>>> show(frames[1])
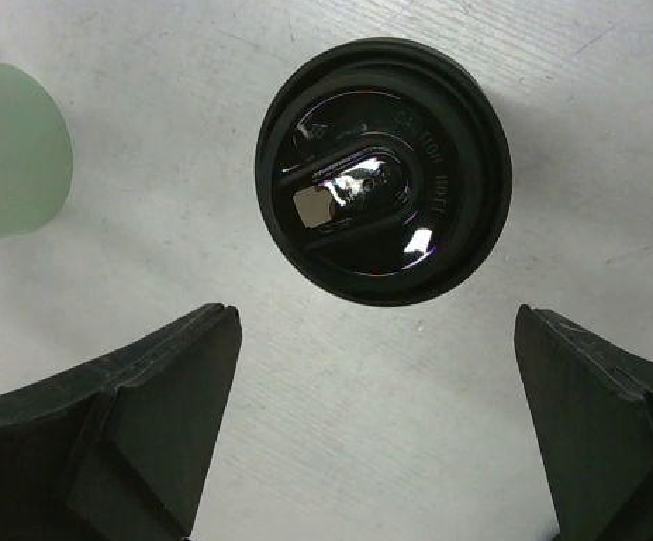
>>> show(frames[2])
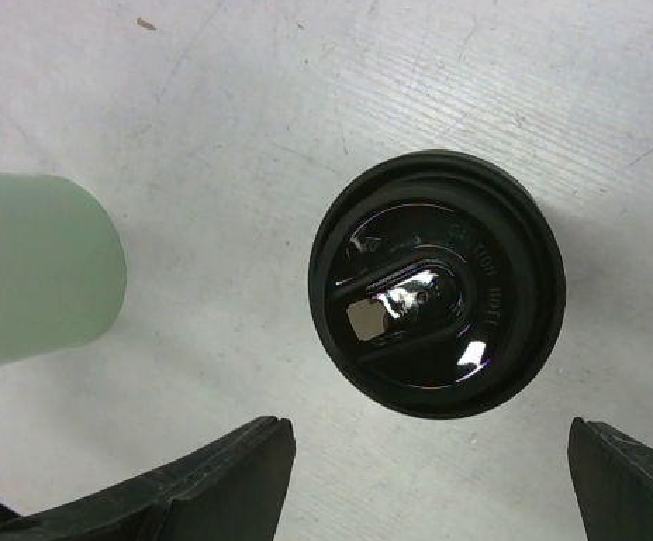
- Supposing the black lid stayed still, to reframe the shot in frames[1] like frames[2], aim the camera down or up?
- up
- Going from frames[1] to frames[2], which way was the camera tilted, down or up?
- up
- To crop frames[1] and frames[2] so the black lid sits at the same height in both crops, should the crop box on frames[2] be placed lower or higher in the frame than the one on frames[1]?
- lower
